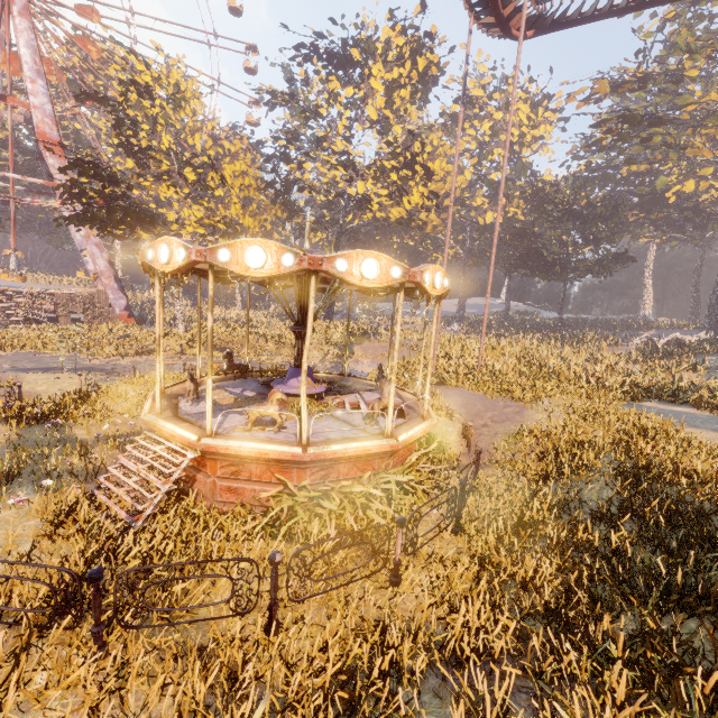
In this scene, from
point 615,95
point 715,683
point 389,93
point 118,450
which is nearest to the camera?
point 715,683

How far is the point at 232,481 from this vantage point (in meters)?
7.41

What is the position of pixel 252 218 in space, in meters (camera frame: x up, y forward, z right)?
(10.80, 27.55, -8.13)

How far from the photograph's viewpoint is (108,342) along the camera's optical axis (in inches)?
929

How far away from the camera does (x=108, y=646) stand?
14.0 feet

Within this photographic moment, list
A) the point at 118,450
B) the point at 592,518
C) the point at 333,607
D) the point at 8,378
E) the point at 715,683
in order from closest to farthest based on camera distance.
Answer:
the point at 715,683, the point at 333,607, the point at 592,518, the point at 118,450, the point at 8,378

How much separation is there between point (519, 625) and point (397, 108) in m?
42.5

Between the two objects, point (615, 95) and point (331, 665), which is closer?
point (331, 665)

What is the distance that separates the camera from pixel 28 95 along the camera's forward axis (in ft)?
95.5

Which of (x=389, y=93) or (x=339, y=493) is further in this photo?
(x=389, y=93)

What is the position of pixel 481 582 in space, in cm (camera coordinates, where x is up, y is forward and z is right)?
(-353, 566, 194)

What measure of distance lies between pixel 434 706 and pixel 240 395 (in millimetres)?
8496

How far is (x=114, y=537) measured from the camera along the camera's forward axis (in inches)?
235

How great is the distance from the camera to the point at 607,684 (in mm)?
3605

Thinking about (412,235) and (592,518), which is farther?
(412,235)

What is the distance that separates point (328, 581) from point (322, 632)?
2.75ft

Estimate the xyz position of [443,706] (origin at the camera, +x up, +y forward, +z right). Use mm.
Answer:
(-3744, 3871, 913)

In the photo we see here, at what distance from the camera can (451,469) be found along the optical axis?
9.69 metres

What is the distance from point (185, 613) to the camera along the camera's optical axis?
499 cm

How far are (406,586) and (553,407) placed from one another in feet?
29.6

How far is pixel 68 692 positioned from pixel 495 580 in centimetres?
555

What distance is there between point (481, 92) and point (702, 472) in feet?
180

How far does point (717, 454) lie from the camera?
8.42 m
